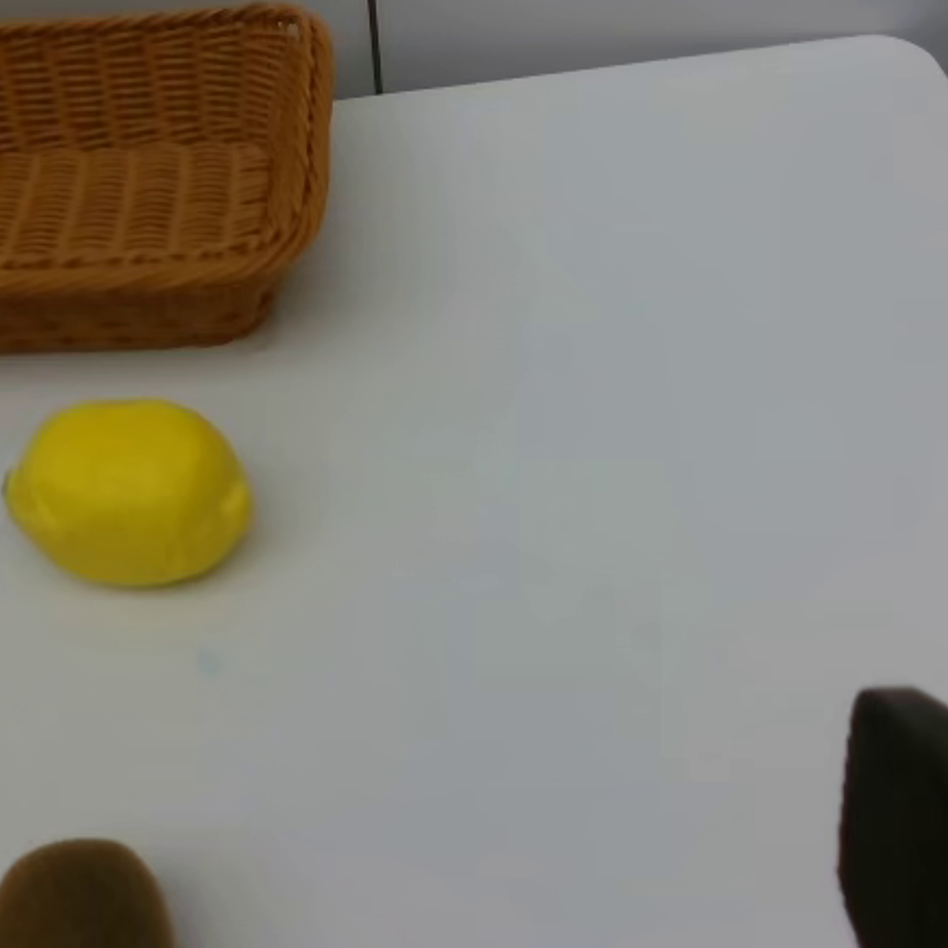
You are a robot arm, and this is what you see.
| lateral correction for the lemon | Left |
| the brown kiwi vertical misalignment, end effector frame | Down 17.0cm |
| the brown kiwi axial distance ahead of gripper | 17.6cm |
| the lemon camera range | 43.6cm |
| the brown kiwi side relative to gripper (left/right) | Left |
